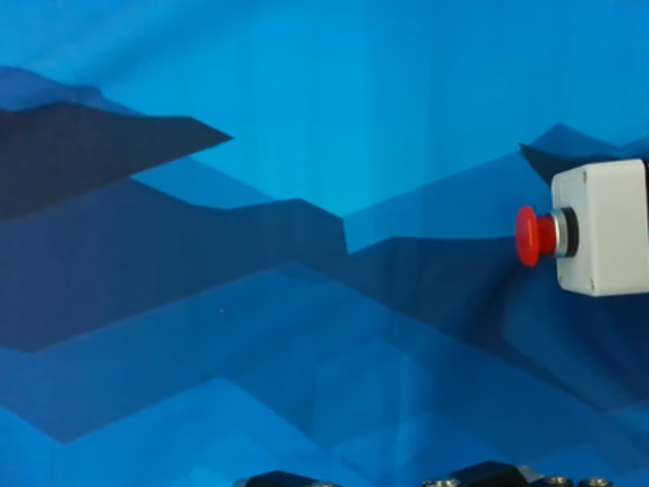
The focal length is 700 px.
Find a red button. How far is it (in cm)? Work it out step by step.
Position in the image: (533, 227)
Edge pixels: (536, 216), (536, 262)
Size in pixels = 262 - 216 = 46 px
Physical size ~ 2.7 cm
Distance from the camera = focal length * physical size / size in pixels = 700 * 2.7 / 46 = 41.1 cm
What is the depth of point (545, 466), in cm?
45.3
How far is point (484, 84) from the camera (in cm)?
44.8
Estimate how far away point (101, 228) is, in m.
0.45
